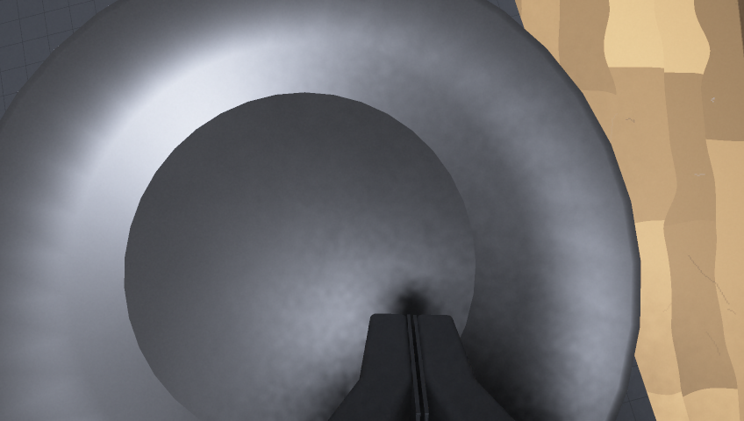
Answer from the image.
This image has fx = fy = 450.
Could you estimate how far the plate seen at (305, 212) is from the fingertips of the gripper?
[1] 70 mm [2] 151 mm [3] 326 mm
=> [1] 70 mm
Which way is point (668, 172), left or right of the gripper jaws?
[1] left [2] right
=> [2] right
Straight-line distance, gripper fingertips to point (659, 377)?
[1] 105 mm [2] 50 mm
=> [1] 105 mm
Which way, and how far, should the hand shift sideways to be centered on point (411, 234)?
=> Right 3 mm
